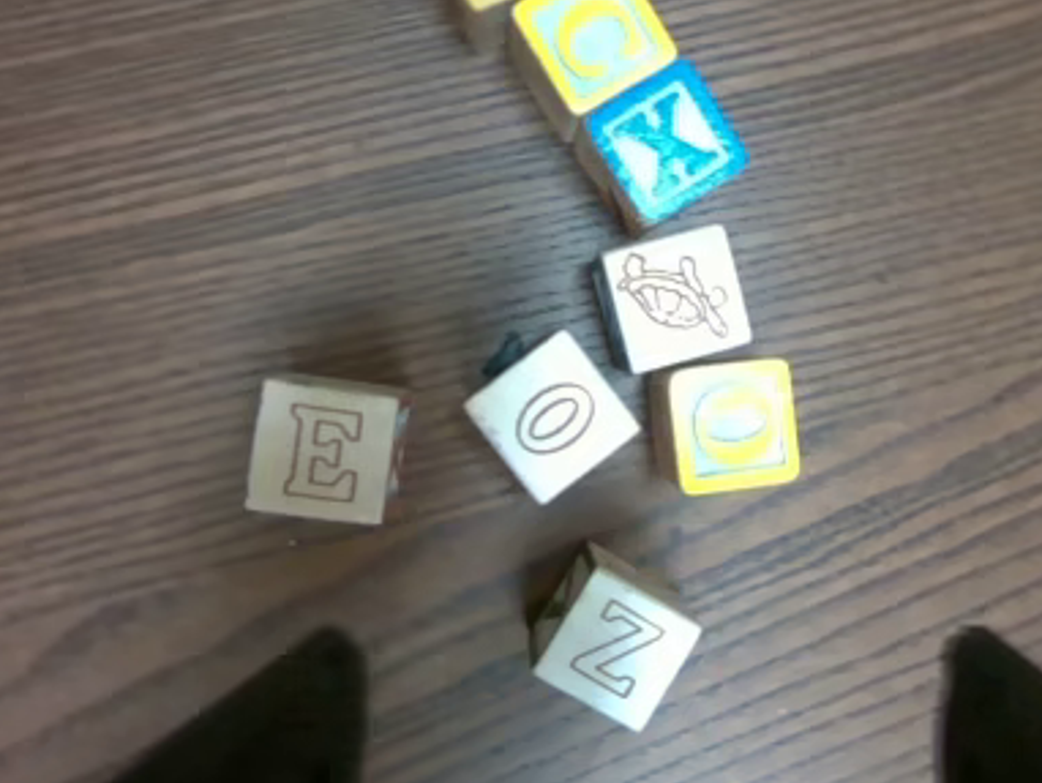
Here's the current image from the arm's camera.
1. Width of the blue-faced block seen at x=656, y=145 please. (Unit: m) Digits only.
0.033
2. Width of the pale cream block seen at x=328, y=429 please. (Unit: m) Digits only.
0.032
3. Please give distance of the pale cream block seen at x=328, y=429 from the blue-faced block seen at x=656, y=145. (Unit: m) Digits only.
0.098
